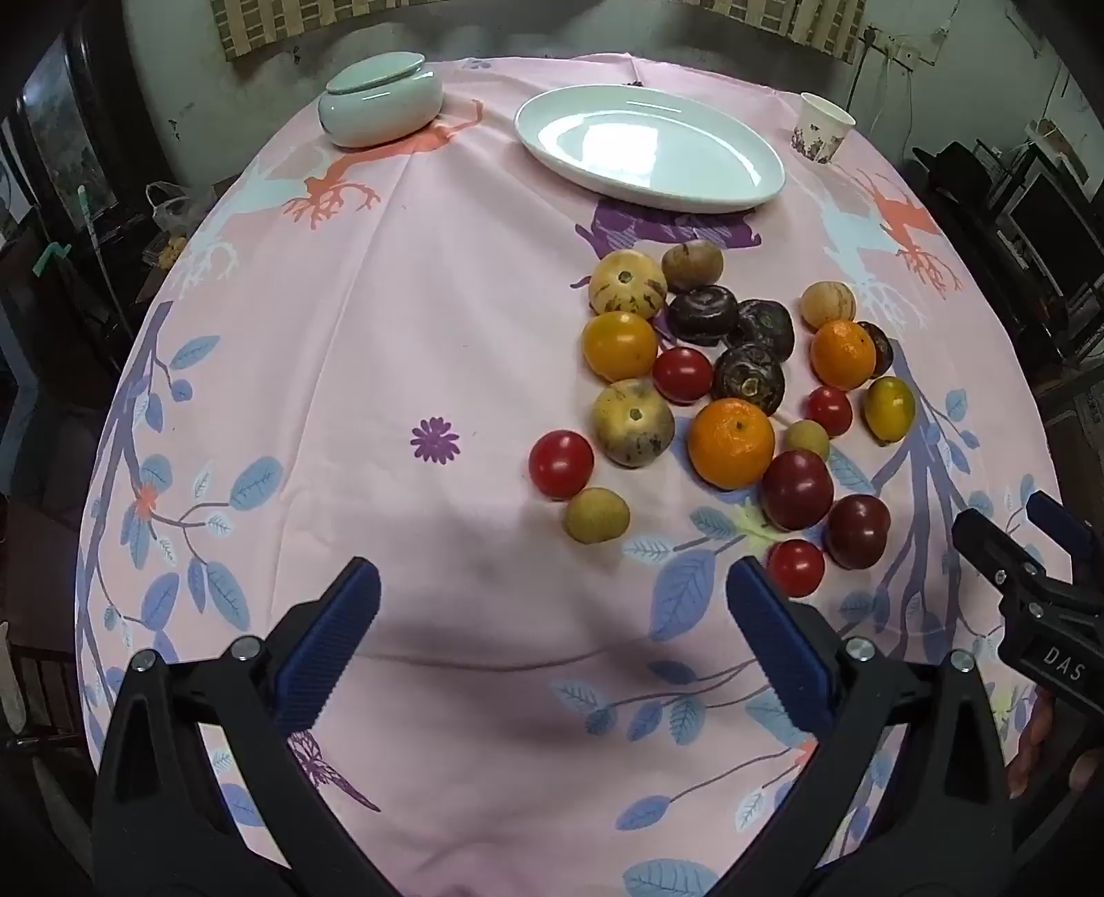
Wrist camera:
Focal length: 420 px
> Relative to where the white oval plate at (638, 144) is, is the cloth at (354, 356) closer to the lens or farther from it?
closer
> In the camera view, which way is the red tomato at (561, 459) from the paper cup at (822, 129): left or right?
left
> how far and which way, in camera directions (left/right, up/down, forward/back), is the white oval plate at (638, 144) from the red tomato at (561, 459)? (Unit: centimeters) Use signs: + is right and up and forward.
[8.1, 29.8, 14.9]
